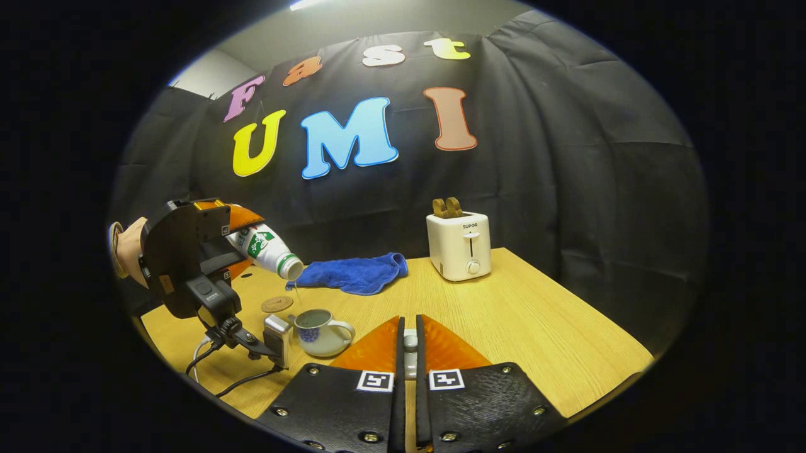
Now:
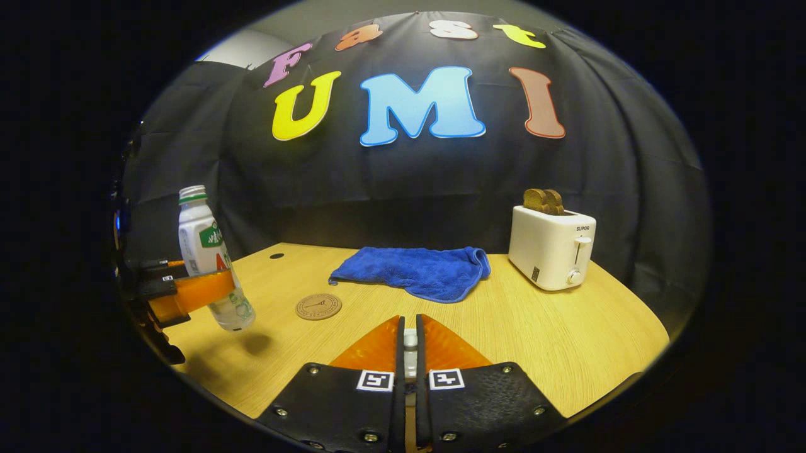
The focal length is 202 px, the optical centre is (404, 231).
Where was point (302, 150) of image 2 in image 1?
[258, 183]
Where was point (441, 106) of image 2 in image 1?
[363, 138]
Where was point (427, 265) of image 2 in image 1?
[358, 269]
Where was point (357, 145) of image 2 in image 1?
[301, 178]
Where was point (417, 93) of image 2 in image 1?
[344, 128]
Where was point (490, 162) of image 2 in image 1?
[405, 180]
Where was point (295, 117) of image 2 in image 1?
[250, 154]
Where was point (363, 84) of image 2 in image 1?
[302, 122]
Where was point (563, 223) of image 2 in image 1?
[452, 223]
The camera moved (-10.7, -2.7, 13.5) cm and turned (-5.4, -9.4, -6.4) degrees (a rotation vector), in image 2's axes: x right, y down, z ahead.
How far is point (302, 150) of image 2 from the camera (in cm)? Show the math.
Same point in image 1: (258, 183)
Lens distortion: too large to triangulate
Estimated depth ≈ 63.5 cm
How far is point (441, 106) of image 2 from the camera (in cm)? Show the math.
Same point in image 1: (363, 138)
Lens distortion: too large to triangulate
Estimated depth ≈ 49.1 cm
